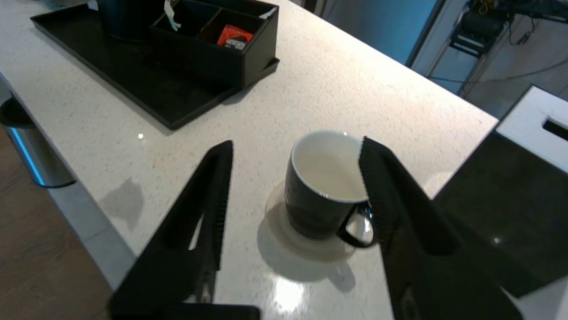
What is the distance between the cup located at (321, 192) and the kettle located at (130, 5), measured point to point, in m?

0.448

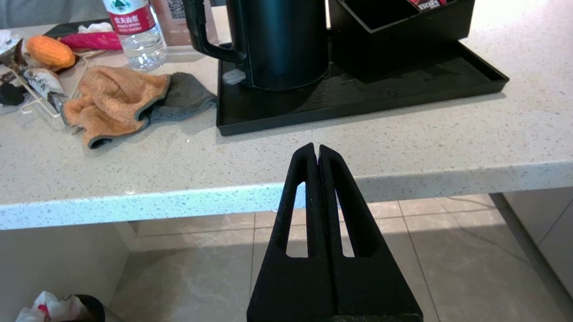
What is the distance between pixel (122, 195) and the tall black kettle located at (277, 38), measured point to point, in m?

0.260

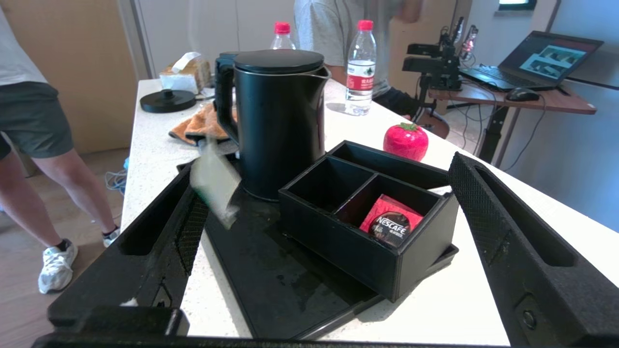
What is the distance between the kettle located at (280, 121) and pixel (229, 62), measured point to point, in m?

0.135

